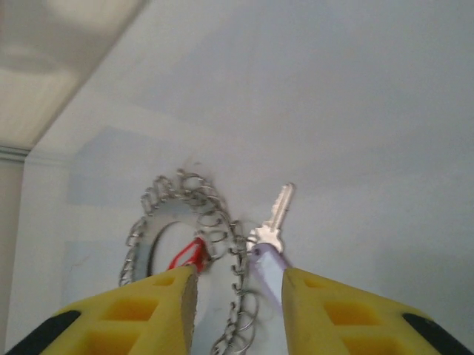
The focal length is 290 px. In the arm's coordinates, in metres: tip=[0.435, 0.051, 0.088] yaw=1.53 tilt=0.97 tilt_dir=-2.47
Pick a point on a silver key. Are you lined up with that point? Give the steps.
Silver key: pixel (267, 233)
Where the gripper would land if lowered vertically: (337, 267)
Error right in the picture ≈ -0.043 m
Error up in the picture ≈ 0.017 m
Picture right, in the arm's axes = (cos(yaw), sin(yaw)) = (cos(1.53), sin(1.53)) = (0.041, 0.999)
Picture up, in the arm's axes = (-sin(yaw), cos(yaw)) = (-0.999, 0.041)
Move = error right × picture right + error up × picture up = -0.043 × (0.041, 0.999) + 0.017 × (-0.999, 0.041) = (-0.019, -0.042) m
New position = tip + move = (0.435, 0.051) + (-0.019, -0.042) = (0.416, 0.009) m
Length of the move = √((-0.019)² + (-0.042)²) = 0.046 m
Lined up (within 0.02 m)? 0.046 ≥ 0.02, so no
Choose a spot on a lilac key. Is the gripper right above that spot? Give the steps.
Lilac key: pixel (269, 265)
Where the gripper would land if lowered vertically: (337, 267)
Error right in the picture ≈ -0.043 m
Error up in the picture ≈ -0.002 m
Picture right, in the arm's axes = (cos(yaw), sin(yaw)) = (cos(1.53), sin(1.53)) = (0.041, 0.999)
Picture up, in the arm's axes = (-sin(yaw), cos(yaw)) = (-0.999, 0.041)
Move = error right × picture right + error up × picture up = -0.043 × (0.041, 0.999) + (-0.002) × (-0.999, 0.041) = (0.000, -0.043) m
New position = tip + move = (0.435, 0.051) + (0.000, -0.043) = (0.435, 0.008) m
Length of the move = √(0.000² + (-0.043)²) = 0.043 m
Lined up (within 0.02 m)? 0.043 ≥ 0.02, so no
